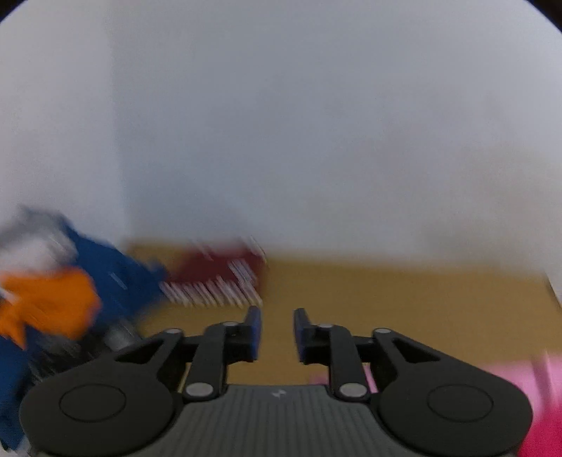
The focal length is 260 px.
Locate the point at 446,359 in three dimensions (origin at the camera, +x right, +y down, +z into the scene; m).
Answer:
(0.051, 0.035, 0.063)

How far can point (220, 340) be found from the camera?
87mm

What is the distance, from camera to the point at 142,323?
499 millimetres

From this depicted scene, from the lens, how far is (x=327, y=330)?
9.9 centimetres

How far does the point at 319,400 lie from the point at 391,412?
0.70 inches

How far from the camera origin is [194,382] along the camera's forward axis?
0.199 feet

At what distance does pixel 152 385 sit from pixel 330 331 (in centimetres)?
6.8

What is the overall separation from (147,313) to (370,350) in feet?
1.828

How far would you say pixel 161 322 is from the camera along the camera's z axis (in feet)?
1.681

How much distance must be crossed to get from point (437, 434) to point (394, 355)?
0.037 m

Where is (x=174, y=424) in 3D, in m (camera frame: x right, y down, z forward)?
(-0.023, 0.039, 0.044)

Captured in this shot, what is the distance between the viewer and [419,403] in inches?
1.86

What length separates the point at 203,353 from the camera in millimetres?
77

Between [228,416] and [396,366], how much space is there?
0.161 feet

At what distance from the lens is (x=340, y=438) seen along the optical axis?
0.041 m

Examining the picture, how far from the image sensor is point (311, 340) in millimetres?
99

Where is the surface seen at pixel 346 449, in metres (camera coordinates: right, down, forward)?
(0.013, 0.040, 0.038)
